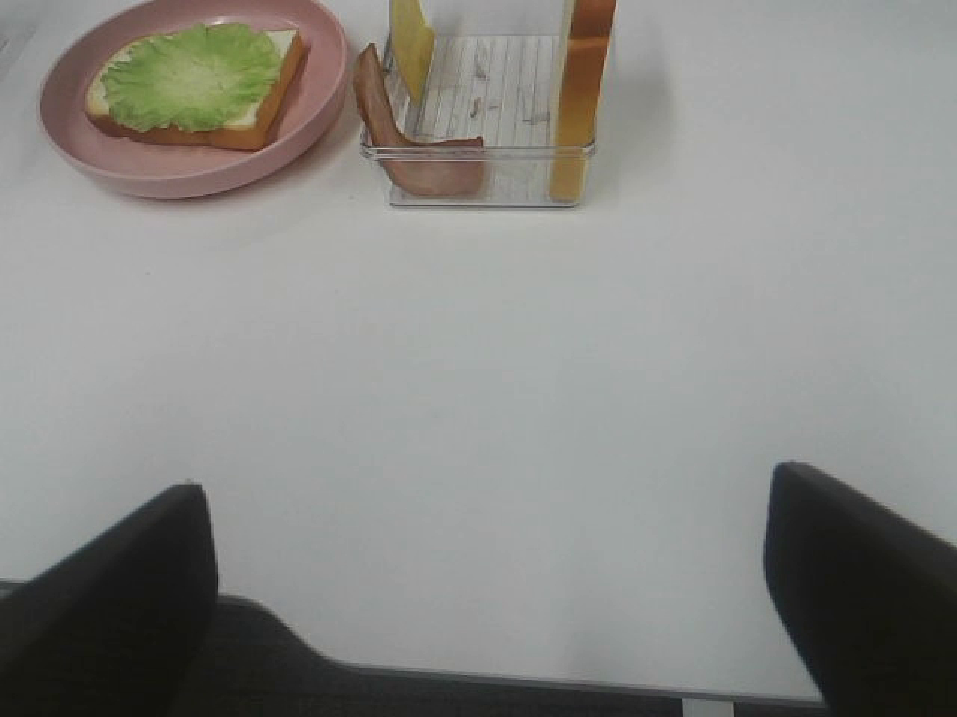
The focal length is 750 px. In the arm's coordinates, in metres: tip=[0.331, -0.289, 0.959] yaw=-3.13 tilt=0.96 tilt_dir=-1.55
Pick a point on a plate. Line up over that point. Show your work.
Plate: at (124, 165)
Going straight down, the gripper lands at: (475, 716)
Error right in the image ≈ -0.221 m
Error up in the image ≈ 0.317 m
Image right, in the arm's axes = (cos(yaw), sin(yaw)) = (cos(-3.13), sin(-3.13)) = (-1.000, -0.012)
Image up, in the arm's axes = (-sin(yaw), cos(yaw)) = (0.012, -1.000)
Move = error right * image right + error up * image up = -0.221 * (-1.000, -0.012) + 0.317 * (0.012, -1.000) = (0.225, -0.314) m
Goal = tip + move = (0.331, -0.289) + (0.225, -0.314) = (0.556, -0.603) m
Distance to move = sqrt(0.225^2 + (-0.314)^2) = 0.386 m
Already lined up (within 0.02 m)? 0.386 >= 0.02, so no
